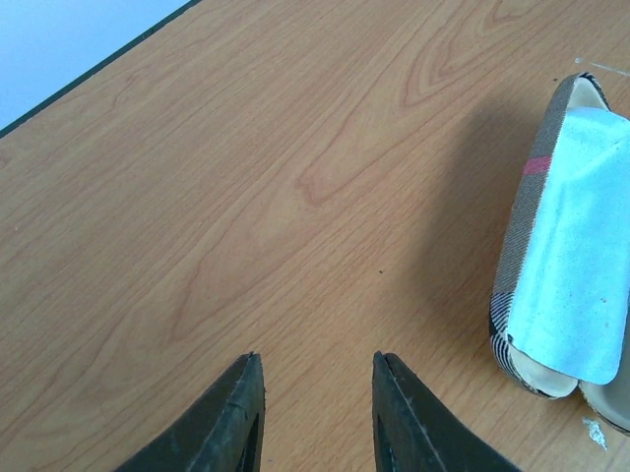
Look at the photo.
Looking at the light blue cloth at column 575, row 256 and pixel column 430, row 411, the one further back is the light blue cloth at column 575, row 256.
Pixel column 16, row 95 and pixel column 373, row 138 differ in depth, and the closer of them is pixel column 373, row 138.
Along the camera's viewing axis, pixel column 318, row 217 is 22.3 cm out.
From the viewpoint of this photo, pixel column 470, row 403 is 17.6 cm away.
